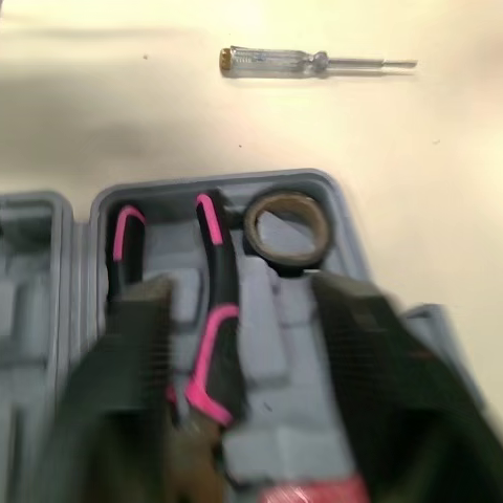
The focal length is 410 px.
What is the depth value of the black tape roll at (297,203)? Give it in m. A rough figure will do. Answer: Maybe 0.20 m.
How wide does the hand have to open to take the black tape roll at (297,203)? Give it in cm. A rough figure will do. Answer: I'd say 4 cm.
